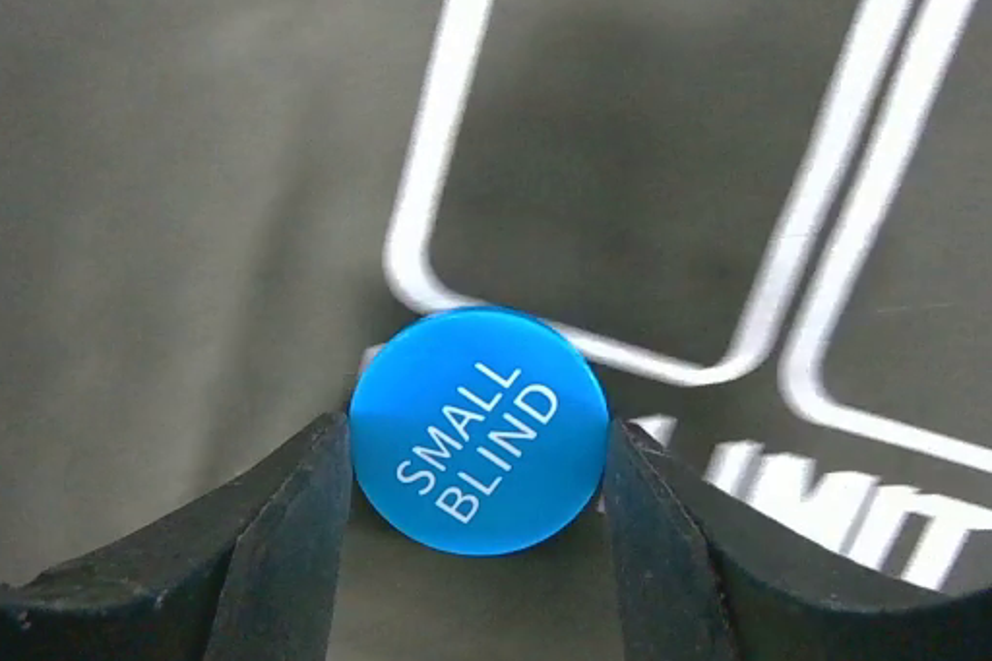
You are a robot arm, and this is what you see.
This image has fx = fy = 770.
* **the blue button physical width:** 1.8 inches.
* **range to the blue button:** 5.4 inches.
